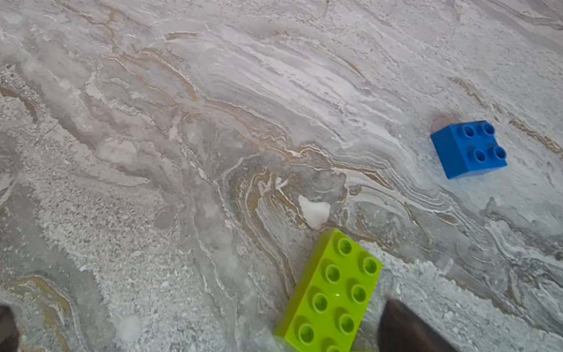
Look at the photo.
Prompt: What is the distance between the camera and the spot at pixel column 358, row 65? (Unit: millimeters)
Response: 302

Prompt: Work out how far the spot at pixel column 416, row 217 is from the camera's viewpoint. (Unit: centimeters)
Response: 28.0

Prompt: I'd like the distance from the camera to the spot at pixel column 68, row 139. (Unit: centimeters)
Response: 20.9

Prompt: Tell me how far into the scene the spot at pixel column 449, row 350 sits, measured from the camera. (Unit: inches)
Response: 3.6

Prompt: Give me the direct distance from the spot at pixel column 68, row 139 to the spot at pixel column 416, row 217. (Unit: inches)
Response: 9.1

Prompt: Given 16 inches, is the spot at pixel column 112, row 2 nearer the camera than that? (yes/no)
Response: yes

